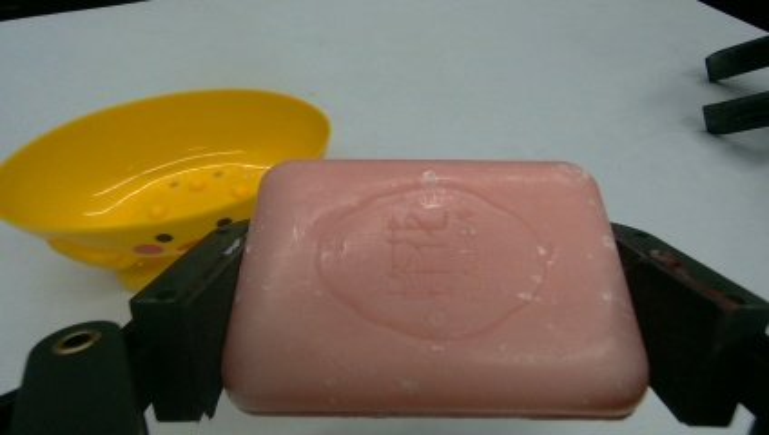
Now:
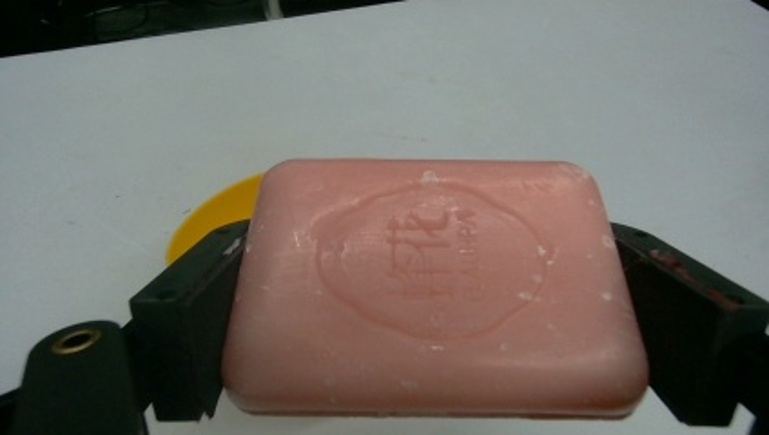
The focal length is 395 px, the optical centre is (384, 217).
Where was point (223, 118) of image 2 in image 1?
[98, 89]
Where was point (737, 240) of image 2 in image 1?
[615, 156]
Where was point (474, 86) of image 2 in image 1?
[365, 44]
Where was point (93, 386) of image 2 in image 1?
on the gripper
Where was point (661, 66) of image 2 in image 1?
[545, 19]
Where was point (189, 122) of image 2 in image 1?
[58, 95]
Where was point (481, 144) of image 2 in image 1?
[370, 93]
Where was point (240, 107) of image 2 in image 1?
[117, 78]
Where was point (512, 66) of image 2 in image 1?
[403, 25]
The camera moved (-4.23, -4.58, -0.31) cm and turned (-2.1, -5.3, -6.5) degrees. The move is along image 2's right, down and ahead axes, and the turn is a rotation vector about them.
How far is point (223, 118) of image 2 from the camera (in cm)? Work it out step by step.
In image 1: (98, 89)
Lens distortion: small
With the camera's turn undone = (98, 89) rotated by (2.1, 5.3, 6.5) degrees = (163, 52)
Shift in y = 52 - 118 = -66 px
Pixels from centre = 52 - 217 = -165 px
Depth = (focal length * move down - pixels from centre * move ahead) / shift = (395 * (-4.58) - (-165) * (-0.31)) / (-66) = (-1809.1 - 51.15) / (-66) = -1860.25 / (-66) = 28.2 cm
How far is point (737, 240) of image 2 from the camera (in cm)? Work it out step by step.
In image 1: (615, 156)
Lens distortion: small
With the camera's turn undone = (615, 156) rotated by (2.1, 5.3, 6.5) degrees = (675, 167)
Shift in y = 167 - 240 = -73 px
Pixels from centre = 167 - 217 = -50 px
Depth = (focal length * move down - pixels from centre * move ahead) / shift = (395 * (-4.58) - (-50) * (-0.31)) / (-73) = (-1809.1 - 15.5) / (-73) = -1824.6 / (-73) = 25.0 cm
